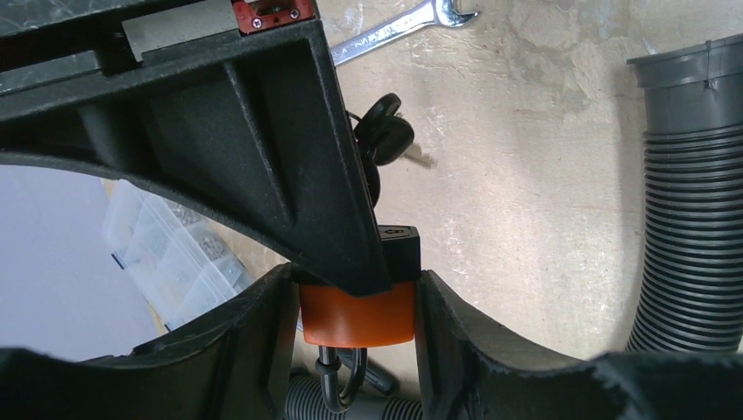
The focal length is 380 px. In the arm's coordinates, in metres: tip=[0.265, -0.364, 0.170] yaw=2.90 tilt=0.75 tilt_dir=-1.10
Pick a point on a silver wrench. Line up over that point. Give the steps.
Silver wrench: pixel (364, 43)
Going straight down, the gripper lands at: (357, 274)
Gap right in the image ≈ -0.092 m
Gap up in the image ≈ 0.105 m
Image right, in the arm's axes = (cos(yaw), sin(yaw)) = (cos(2.90), sin(2.90)) = (-0.971, 0.239)
Image up, in the arm's axes = (-sin(yaw), cos(yaw)) = (-0.239, -0.971)
Move = gap right × image right + gap up × image up = -0.092 × (-0.971, 0.239) + 0.105 × (-0.239, -0.971) = (0.064, -0.124) m
Target = tip + move = (0.265, -0.364) + (0.064, -0.124) = (0.329, -0.488) m
Length of the move = √(0.064² + (-0.124)²) = 0.140 m
Already lined up (within 0.02 m)? 0.140 ≥ 0.02, so no
